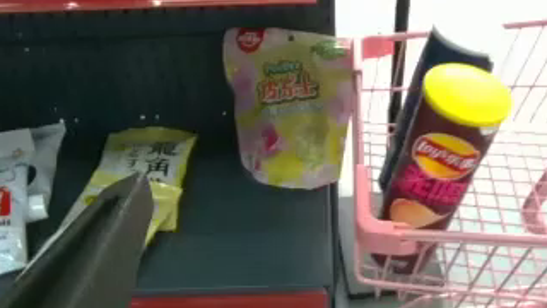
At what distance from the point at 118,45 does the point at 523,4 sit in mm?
1831

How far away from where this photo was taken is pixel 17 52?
0.792 meters

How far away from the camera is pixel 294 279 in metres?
0.662

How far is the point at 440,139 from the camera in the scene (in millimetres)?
426

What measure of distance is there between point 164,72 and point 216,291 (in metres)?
0.317

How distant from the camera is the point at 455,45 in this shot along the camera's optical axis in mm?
479

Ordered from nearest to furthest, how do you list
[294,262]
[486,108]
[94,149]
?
[486,108] < [294,262] < [94,149]

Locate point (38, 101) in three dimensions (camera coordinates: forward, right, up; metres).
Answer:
(0.844, -0.333, 0.071)

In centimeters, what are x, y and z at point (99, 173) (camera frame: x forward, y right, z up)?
(79.1, -23.5, -2.9)

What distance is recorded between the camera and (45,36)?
30.48 inches

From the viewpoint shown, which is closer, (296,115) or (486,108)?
(486,108)

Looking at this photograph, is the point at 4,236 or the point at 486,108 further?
the point at 4,236

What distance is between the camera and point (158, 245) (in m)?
0.715

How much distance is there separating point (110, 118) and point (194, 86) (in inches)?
5.62

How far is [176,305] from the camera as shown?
67.3cm

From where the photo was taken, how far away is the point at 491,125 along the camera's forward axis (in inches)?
15.76

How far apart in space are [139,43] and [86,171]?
19.8 cm

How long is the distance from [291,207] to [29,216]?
0.336 metres

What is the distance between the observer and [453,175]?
44.5cm

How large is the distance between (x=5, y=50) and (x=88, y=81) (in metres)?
0.106

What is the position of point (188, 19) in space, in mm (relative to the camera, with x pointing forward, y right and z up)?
(743, -105, 167)

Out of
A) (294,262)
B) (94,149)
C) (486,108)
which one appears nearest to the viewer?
(486,108)
